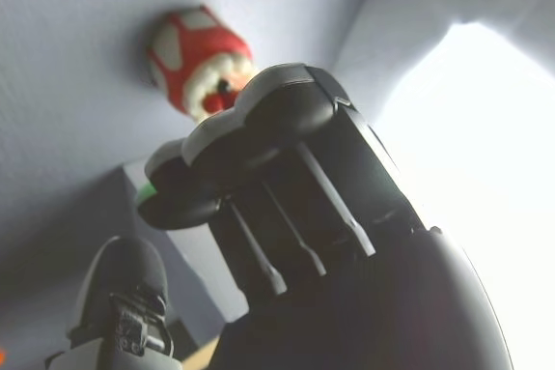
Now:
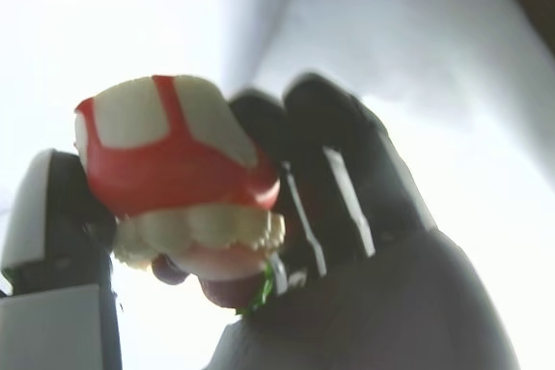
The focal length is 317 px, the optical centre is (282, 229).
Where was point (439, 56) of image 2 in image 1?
out of view
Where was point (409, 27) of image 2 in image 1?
out of view
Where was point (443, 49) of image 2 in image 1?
out of view
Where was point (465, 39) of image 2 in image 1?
out of view
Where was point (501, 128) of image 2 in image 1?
out of view
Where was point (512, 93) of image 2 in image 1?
out of view
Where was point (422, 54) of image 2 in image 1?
out of view
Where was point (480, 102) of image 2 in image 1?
out of view
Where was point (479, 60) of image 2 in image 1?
out of view
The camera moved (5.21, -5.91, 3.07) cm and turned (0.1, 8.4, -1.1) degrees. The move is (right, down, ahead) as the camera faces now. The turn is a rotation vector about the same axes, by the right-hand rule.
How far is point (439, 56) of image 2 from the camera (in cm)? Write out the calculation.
In image 1: out of view, so can't triangulate
Depth by eye ≈ 18.6 cm
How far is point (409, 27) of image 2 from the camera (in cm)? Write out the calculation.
In image 1: out of view, so can't triangulate
Depth by eye ≈ 19.2 cm
